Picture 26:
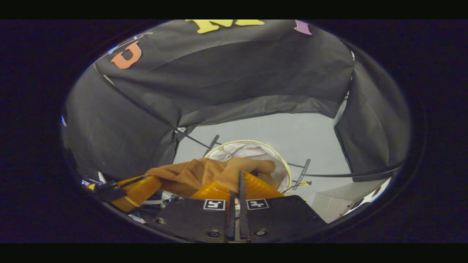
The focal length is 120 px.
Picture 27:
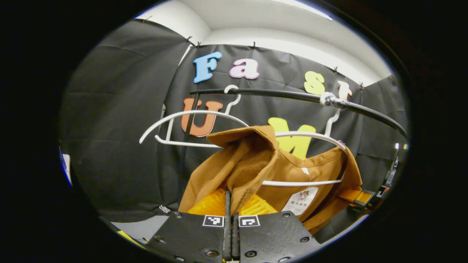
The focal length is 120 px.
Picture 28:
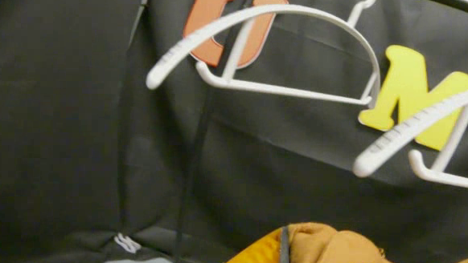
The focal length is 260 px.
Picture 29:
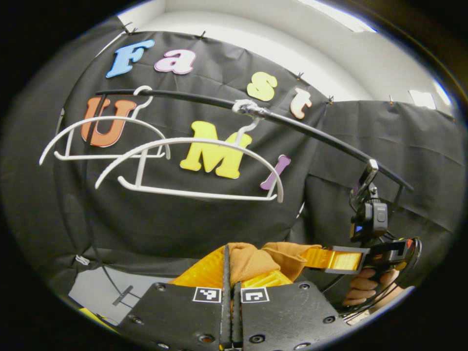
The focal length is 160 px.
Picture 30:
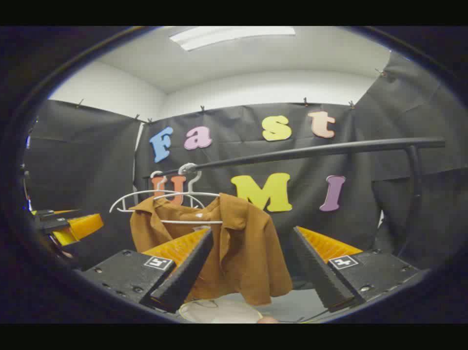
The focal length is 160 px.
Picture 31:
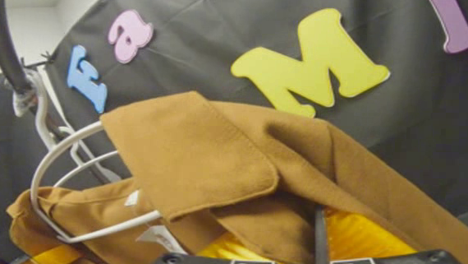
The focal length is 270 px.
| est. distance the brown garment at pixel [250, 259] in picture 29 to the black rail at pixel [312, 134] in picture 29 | 7.6 inches |
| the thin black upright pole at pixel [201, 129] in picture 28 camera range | 15.0 inches |
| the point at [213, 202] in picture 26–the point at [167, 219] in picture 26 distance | 1.5 inches |
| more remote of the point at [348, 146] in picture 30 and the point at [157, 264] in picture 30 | The point at [348, 146] in picture 30 |
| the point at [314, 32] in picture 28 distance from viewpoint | 22.6 inches |
